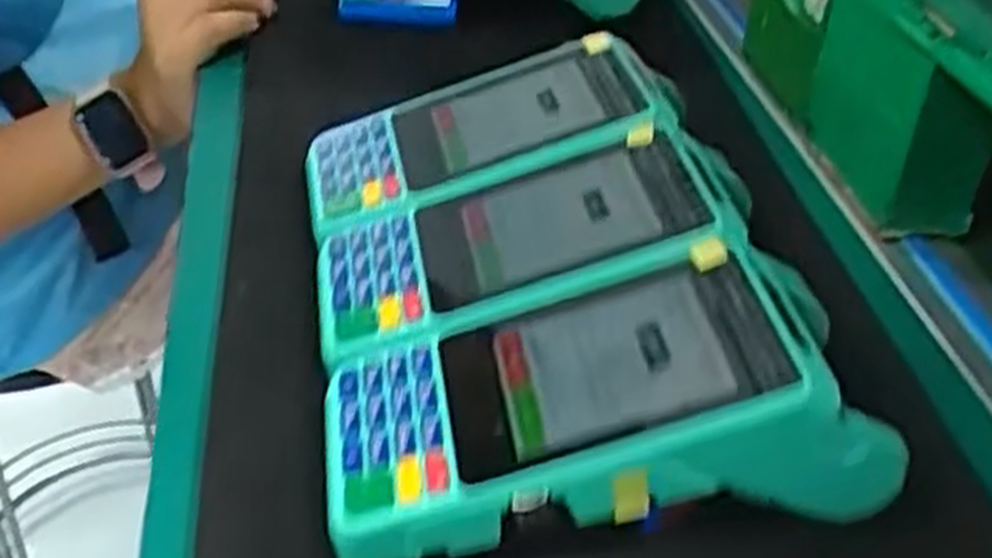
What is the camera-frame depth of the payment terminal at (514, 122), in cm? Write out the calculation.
Edge pixels: (307, 186), (651, 74)
Physical span across the line of sight ≈ 14.7 cm
Apparent span = √((651 - 307)² + (186 - 74)²) = 362 px
Focal length ≈ 1060 px
Depth = focal length × physical span / apparent span = 1060 × 14.7 / 362 = 43.0 cm
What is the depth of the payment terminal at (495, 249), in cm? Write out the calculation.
Edge pixels: (318, 307), (712, 190)
Physical span across the line of sight ≈ 14.8 cm
Apparent span = √((712 - 318)² + (307 - 190)²) = 411 px
Depth = focal length × physical span / apparent span = 1060 × 14.8 / 411 = 38.2 cm
